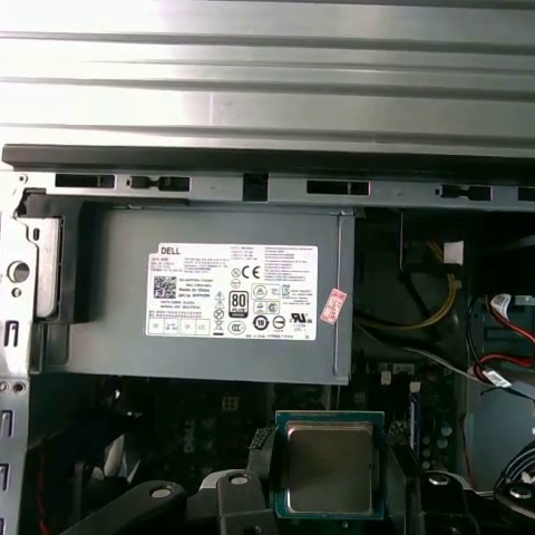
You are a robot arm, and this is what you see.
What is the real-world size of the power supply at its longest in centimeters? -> 11.7
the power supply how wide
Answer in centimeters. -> 7.8
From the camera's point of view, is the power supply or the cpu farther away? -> power supply
